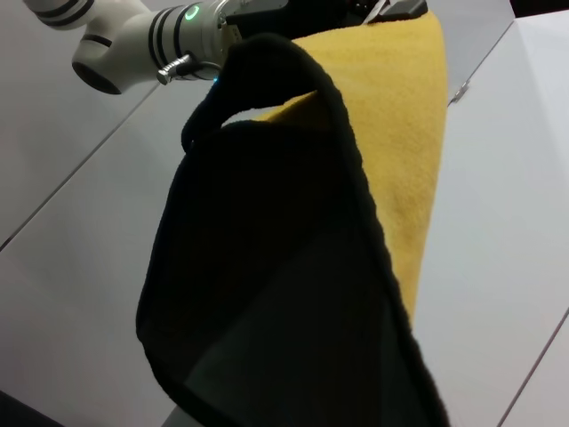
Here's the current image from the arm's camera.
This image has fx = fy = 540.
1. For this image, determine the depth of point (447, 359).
about 0.629 metres
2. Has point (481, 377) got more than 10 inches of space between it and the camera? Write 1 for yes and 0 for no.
1
